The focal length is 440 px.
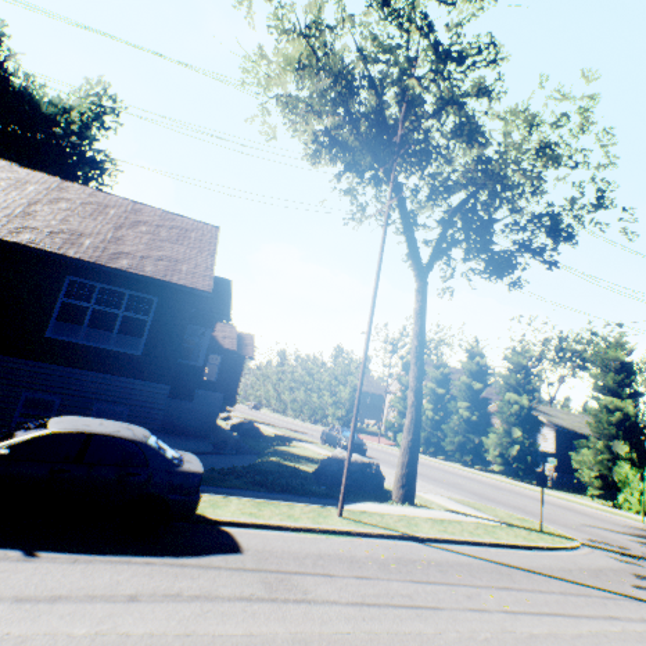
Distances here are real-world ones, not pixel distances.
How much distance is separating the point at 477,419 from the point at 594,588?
103 ft

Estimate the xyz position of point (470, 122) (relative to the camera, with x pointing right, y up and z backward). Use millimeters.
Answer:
(4974, 6760, -14094)

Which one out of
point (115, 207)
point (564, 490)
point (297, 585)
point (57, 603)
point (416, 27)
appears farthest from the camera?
point (564, 490)

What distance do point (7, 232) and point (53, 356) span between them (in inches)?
171

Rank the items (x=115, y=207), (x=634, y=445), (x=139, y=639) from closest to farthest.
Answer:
(x=139, y=639) → (x=115, y=207) → (x=634, y=445)

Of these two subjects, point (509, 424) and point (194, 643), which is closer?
point (194, 643)

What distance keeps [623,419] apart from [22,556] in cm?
3100

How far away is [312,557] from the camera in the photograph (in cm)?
867

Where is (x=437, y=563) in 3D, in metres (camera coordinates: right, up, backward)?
(2.41, -4.95, -9.67)

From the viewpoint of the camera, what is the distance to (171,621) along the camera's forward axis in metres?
5.56

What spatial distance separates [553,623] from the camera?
7471 millimetres

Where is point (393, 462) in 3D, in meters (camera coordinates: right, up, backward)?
(4.96, -9.52, -31.77)

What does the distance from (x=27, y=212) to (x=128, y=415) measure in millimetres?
8222

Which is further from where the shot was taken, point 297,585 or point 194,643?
point 297,585

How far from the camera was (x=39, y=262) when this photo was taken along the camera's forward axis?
14.8m

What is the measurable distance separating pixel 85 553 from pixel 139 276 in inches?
396

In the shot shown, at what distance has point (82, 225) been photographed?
16939 mm

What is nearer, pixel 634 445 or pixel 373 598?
pixel 373 598

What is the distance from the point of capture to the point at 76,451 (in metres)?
7.95

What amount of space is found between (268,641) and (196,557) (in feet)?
8.58

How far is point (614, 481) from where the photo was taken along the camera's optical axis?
2693 cm

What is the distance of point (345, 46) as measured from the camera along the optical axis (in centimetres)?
2000

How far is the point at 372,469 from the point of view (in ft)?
57.6
